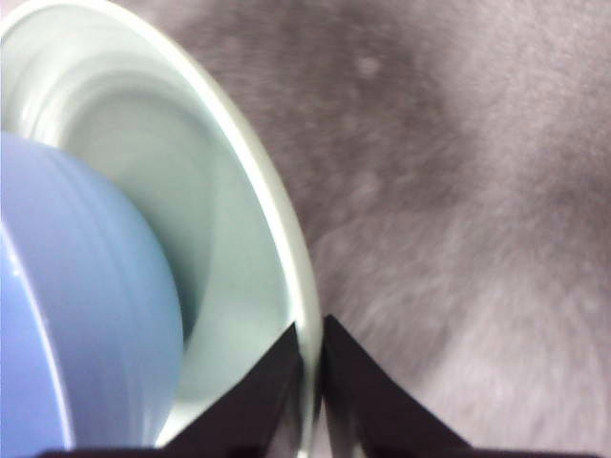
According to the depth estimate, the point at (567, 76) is 12.7 cm from the camera.
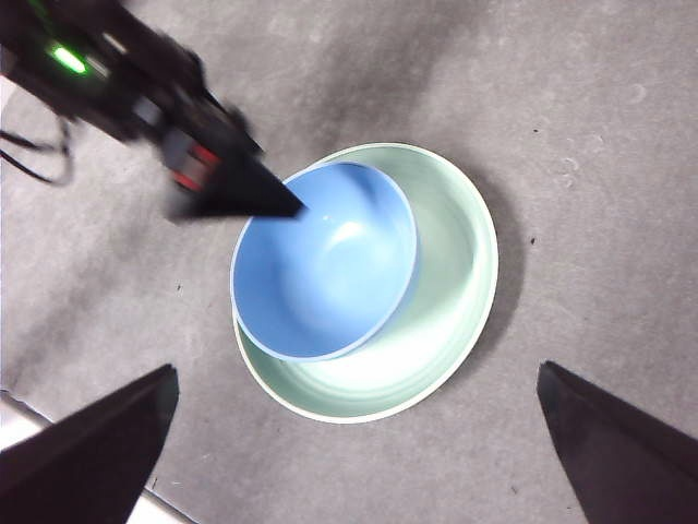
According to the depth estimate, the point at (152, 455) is 11.0 cm from the camera.
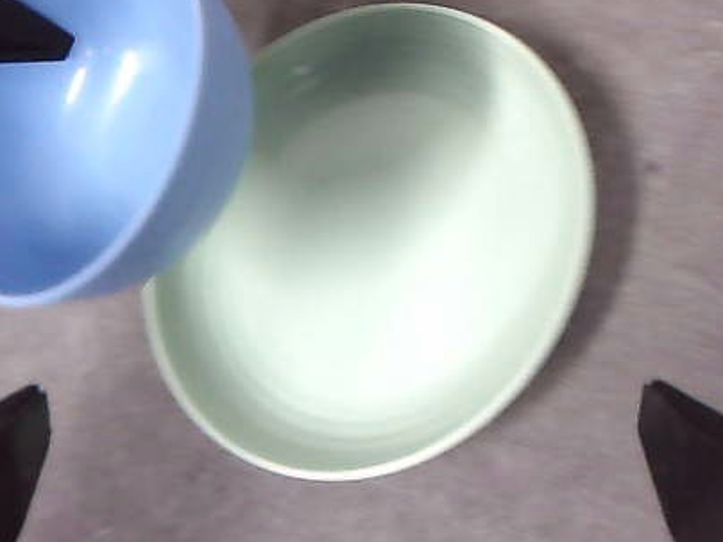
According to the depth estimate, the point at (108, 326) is 40.5 cm from the camera.
